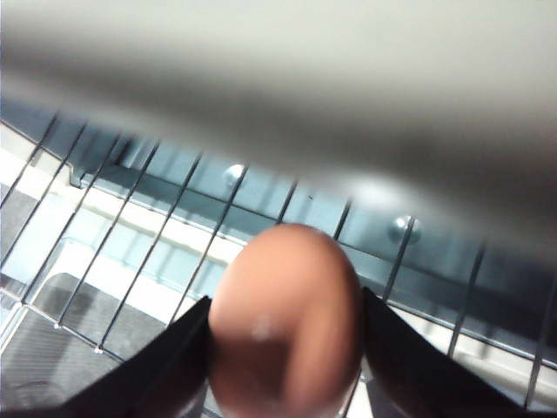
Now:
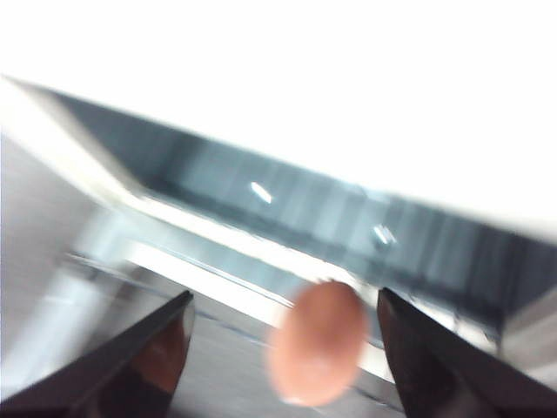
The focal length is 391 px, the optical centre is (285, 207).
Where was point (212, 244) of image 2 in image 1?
[175, 245]
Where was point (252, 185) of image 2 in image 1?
[228, 163]
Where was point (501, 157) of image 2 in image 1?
out of view
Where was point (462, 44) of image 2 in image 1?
out of view
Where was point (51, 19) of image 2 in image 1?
out of view
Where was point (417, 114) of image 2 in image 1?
out of view
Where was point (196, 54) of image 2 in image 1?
out of view
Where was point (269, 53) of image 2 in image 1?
out of view
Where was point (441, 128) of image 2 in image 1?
out of view
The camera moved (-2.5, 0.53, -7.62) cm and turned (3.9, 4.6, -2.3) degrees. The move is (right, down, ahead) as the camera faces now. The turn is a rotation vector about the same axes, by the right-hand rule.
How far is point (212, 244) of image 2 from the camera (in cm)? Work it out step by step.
In image 1: (175, 245)
Lens distortion: small
With the camera's turn undone = (175, 245) rotated by (-3.9, -4.6, 2.3) degrees = (137, 268)
Disparity in x = 137 - 212 = -75 px
Pixels from centre = 137 - 285 = -148 px
Depth = (focal length * move right - pixels from centre * move ahead) / disparity = (391 * (-2.5) - (-148) * (-7.62)) / (-75) = (-977.5 - 1127.76) / (-75) = -2105.26 / (-75) = 28.1 cm
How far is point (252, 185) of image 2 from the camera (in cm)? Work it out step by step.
In image 1: (228, 163)
Lens distortion: small
With the camera's turn undone = (228, 163) rotated by (-3.9, -4.6, 2.3) degrees = (197, 186)
Disparity in x = 197 - 252 = -55 px
Pixels from centre = 197 - 285 = -88 px
Depth = (focal length * move right - pixels from centre * move ahead) / disparity = (391 * (-2.5) - (-88) * (-7.62)) / (-55) = (-977.5 - 670.56) / (-55) = -1648.06 / (-55) = 30.0 cm
